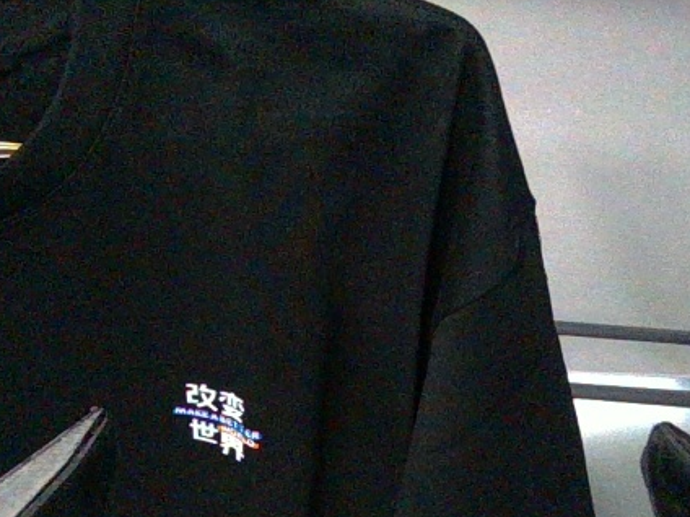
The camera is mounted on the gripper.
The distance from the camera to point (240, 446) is 310 mm.
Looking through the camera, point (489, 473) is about 287 mm away.
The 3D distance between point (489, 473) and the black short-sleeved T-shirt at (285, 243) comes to 138 mm.
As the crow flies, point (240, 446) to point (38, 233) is 137 mm.
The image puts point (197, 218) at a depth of 261 mm.
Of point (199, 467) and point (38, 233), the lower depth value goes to point (38, 233).
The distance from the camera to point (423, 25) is 243 mm.
